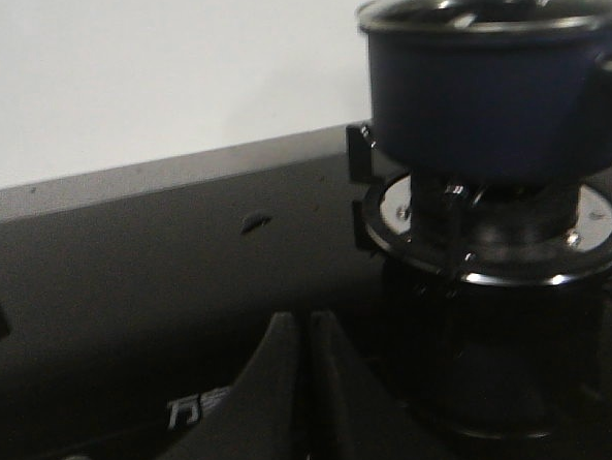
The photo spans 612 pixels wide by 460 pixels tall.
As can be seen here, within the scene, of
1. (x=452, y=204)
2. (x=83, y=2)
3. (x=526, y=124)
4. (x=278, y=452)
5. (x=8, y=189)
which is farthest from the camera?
(x=8, y=189)

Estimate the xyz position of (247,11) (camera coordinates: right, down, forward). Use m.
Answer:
(-0.060, -0.222, 0.510)

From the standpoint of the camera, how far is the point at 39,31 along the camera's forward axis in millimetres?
469

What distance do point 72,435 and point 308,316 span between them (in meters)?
0.13

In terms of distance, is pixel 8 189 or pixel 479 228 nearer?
pixel 479 228

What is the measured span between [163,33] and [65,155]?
16.3 centimetres

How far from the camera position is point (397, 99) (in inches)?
11.32

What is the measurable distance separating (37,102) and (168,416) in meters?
0.38

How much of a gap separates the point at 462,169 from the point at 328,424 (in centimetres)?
22.7

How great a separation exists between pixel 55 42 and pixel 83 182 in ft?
0.44

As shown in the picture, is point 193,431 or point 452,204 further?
point 452,204

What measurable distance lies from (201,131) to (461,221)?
0.34 metres

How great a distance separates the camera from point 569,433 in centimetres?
21.9

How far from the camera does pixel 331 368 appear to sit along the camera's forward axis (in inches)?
3.49

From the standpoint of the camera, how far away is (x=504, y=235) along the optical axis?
0.990 ft

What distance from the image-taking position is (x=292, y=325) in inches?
4.16

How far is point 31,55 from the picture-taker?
18.75 inches

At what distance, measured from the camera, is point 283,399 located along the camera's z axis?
0.08 metres

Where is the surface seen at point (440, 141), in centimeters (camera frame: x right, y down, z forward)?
(7.4, -4.9, 27.8)

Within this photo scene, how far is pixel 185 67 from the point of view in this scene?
20.45 inches

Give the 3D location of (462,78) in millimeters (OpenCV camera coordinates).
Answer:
(80, -77, 256)

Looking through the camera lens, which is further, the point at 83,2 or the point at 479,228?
the point at 83,2

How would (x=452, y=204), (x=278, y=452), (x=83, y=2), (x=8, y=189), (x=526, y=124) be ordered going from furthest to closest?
1. (x=8, y=189)
2. (x=83, y=2)
3. (x=452, y=204)
4. (x=526, y=124)
5. (x=278, y=452)
